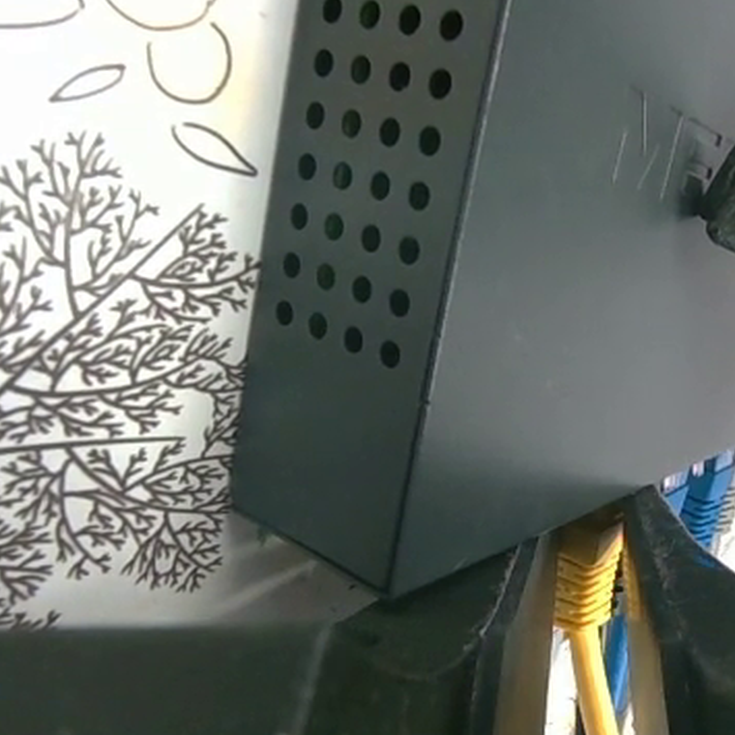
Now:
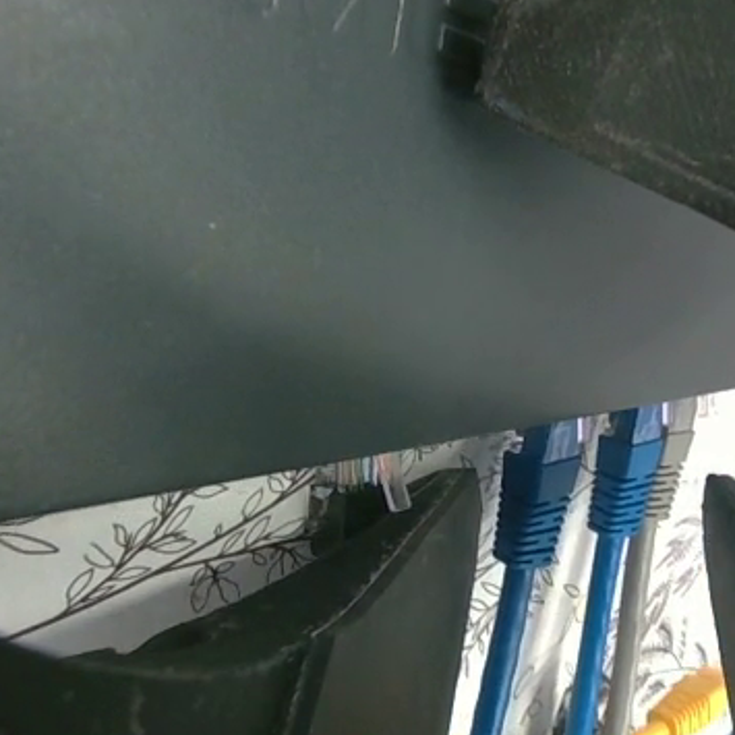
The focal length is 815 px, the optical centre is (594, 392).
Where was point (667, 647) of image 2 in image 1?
hidden
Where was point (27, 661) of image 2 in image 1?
on the gripper
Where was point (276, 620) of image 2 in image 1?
on the gripper
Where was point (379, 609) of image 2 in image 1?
on the gripper
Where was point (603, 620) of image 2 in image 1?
hidden
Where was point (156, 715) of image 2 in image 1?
on the gripper
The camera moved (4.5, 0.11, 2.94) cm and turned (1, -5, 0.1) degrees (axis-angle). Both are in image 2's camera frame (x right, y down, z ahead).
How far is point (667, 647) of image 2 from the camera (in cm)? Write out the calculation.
Match in image 1: hidden, so can't triangulate
Estimated depth ≈ 26.8 cm
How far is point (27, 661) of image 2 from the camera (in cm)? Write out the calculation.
Match in image 1: it moves with the camera, so can't triangulate
Estimated depth ≈ 3.8 cm
